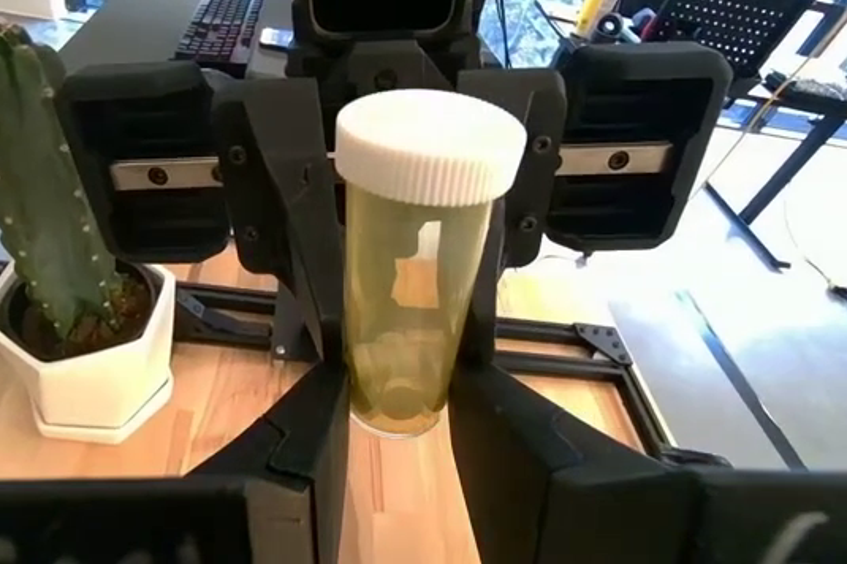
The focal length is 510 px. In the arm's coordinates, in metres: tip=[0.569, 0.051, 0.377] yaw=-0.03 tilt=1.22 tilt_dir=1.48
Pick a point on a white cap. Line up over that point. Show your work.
White cap: pixel (428, 141)
Where the gripper would land: (400, 369)
Offset right in the image: about -0.010 m (measured parallel to the ground, though from here the point appears right of the landing spot)
Offset up in the image: about -0.005 m (measured parallel to the ground, though from here the point appears above the landing spot)
Image right, in the arm's axes = (cos(yaw), sin(yaw)) = (cos(-0.03), sin(-0.03)) = (1.000, -0.030)
Image up, in the arm's axes = (-sin(yaw), cos(yaw)) = (0.030, 1.000)
Move = offset right * image right + offset up * image up = -0.010 * (1.000, -0.030) + (-0.005) * (0.030, 1.000) = (-0.010, -0.005) m
New position = tip + move = (0.569, 0.051) + (-0.010, -0.005) = (0.559, 0.046) m
Distance to move = sqrt((-0.010)^2 + (-0.005)^2) = 0.011 m
Lined up before moving (within 0.02 m)? 0.011 < 0.02, so yes
